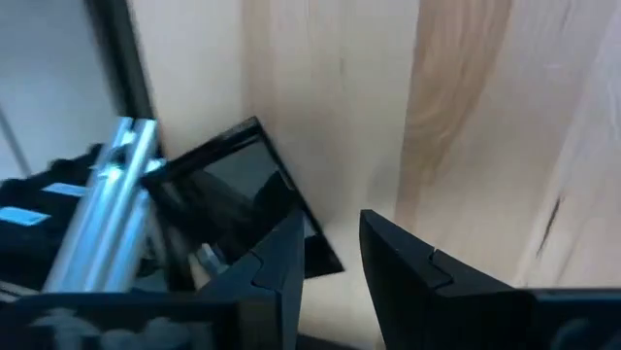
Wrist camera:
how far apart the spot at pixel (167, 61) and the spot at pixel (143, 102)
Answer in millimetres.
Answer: 21 mm
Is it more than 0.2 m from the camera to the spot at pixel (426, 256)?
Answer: no
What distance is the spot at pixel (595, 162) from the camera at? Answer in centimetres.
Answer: 8.6 cm
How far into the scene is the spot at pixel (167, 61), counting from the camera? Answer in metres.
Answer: 0.115 m
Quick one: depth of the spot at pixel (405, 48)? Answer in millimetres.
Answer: 89 mm
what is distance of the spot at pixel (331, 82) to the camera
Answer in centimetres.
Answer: 10.0 cm
